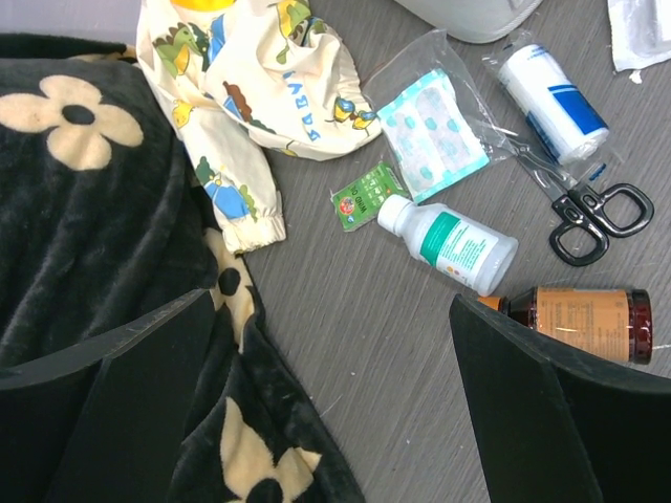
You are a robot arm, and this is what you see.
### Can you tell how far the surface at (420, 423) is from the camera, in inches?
13.4

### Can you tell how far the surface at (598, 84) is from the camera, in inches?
10.8

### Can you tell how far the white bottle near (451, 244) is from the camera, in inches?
11.1

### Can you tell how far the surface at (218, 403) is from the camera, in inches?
13.0

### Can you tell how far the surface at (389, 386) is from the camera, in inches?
14.0

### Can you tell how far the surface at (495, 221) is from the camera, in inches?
12.2

